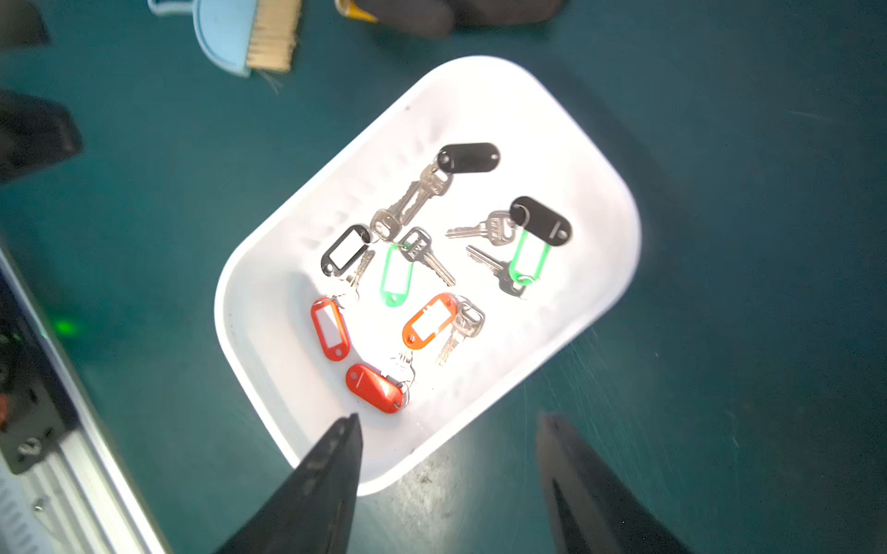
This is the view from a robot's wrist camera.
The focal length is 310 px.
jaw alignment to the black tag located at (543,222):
6.9 cm right and 1.1 cm up
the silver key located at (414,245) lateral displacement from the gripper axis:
2.9 cm left
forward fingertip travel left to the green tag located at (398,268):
16.1 cm
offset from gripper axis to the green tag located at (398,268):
4.1 cm left and 2.6 cm down
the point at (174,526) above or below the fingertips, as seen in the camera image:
below
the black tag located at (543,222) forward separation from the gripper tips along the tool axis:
16.0 cm
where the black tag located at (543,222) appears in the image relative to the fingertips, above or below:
above
